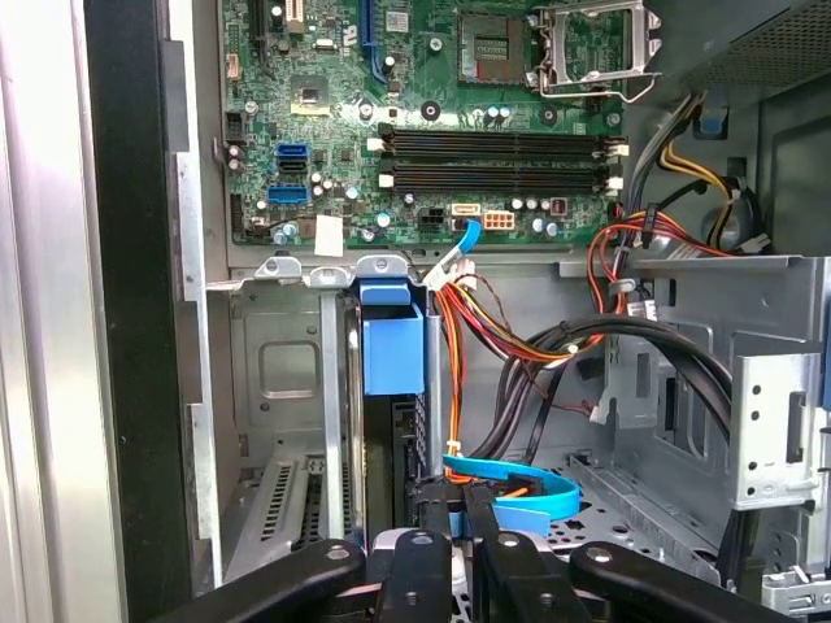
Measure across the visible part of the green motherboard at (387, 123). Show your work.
Physical size ≈ 24.4 cm
Endpoints: (225, 123), (621, 123)
Size in pixels = 621 − 225 = 396 px
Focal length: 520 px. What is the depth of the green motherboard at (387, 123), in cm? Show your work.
Distance from the camera = focal length × physical size ÷ size in pixels = 520 × 24.4 ÷ 396 = 32.0 cm
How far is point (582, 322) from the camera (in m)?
0.288
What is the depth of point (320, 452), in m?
0.333
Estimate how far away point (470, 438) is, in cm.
34.6
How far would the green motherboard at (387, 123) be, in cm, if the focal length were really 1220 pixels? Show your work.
Distance from the camera = focal length × physical size ÷ size in pixels = 1220 × 24.4 ÷ 396 = 75.2 cm
